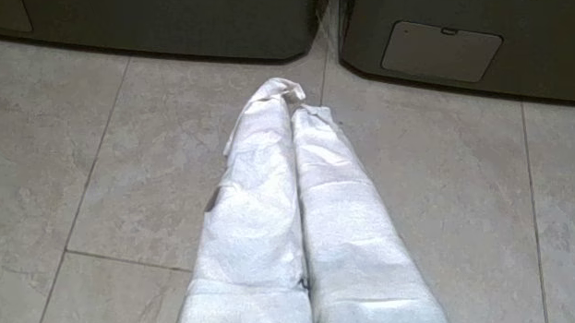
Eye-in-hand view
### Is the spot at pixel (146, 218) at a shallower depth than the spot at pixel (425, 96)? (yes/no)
Yes

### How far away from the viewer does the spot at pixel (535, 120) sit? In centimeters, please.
104.1

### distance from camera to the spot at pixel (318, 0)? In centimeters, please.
102.2

